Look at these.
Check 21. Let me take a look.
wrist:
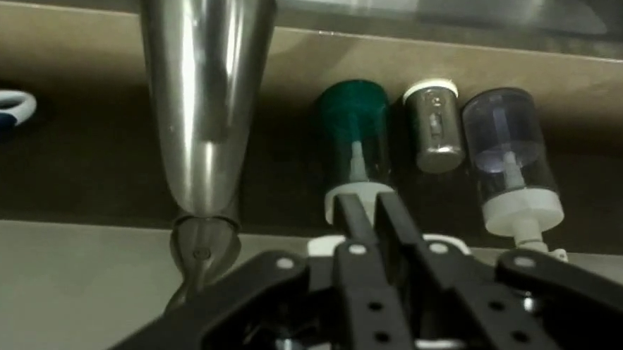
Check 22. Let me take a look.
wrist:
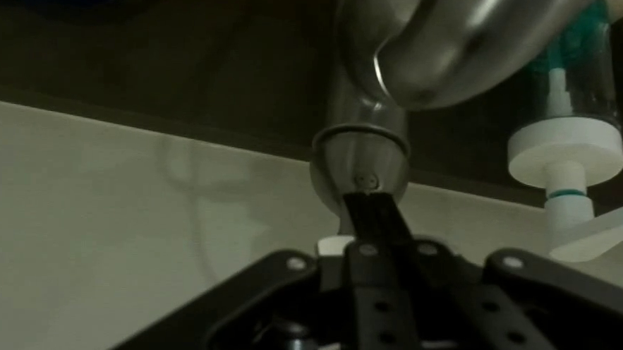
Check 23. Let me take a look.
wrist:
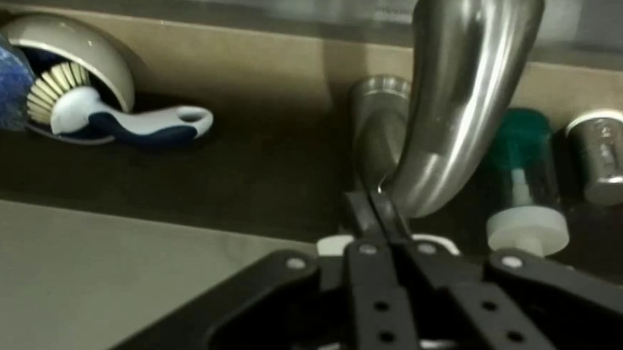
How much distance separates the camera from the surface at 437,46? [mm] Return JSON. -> {"value_mm": 207}
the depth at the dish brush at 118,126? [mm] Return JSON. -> {"value_mm": 445}
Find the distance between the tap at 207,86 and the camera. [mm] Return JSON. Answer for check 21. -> {"value_mm": 177}
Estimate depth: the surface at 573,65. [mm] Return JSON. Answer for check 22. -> {"value_mm": 320}
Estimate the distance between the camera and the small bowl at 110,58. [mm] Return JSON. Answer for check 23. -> {"value_mm": 436}
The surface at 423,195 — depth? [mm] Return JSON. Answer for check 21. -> {"value_mm": 480}
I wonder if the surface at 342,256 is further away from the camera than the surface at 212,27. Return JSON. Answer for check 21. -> {"value": false}
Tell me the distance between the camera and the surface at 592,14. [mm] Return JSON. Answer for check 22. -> {"value_mm": 328}
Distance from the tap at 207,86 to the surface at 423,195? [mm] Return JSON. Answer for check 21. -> {"value_mm": 336}
